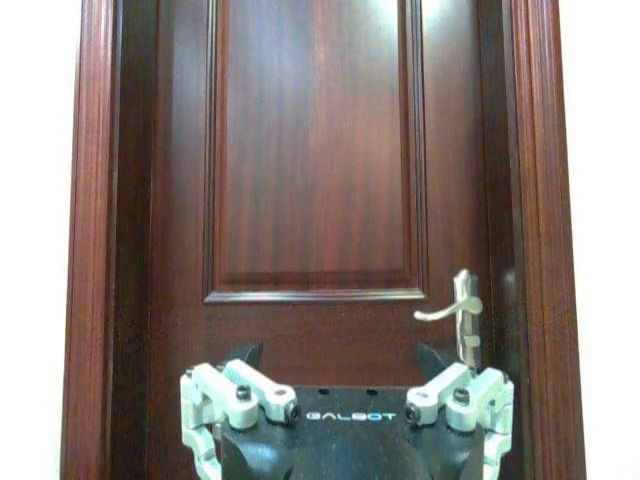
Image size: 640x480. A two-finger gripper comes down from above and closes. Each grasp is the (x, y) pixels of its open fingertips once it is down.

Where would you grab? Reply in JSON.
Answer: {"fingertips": [[443, 297], [448, 319]]}

